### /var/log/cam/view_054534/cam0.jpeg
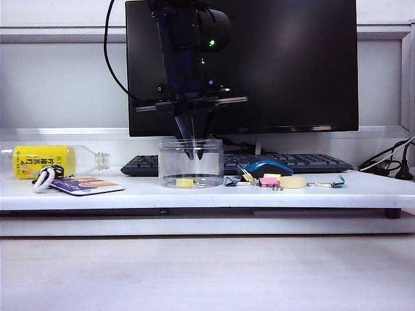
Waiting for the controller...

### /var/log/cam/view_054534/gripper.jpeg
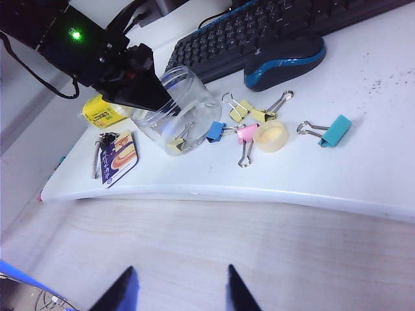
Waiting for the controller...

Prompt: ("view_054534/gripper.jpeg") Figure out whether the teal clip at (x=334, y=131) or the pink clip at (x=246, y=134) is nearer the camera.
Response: the teal clip

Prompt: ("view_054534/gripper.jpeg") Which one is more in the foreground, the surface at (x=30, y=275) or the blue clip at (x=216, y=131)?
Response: the blue clip at (x=216, y=131)

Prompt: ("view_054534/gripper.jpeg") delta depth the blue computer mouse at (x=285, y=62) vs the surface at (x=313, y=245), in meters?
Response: 0.063 m

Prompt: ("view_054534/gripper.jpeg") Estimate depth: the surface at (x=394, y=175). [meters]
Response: 0.197 m

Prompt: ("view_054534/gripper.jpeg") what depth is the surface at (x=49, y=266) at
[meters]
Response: 0.523 m

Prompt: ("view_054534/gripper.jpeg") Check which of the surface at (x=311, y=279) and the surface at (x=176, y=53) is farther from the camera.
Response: the surface at (x=176, y=53)

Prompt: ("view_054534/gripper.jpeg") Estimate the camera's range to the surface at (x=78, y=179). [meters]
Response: 0.536 m

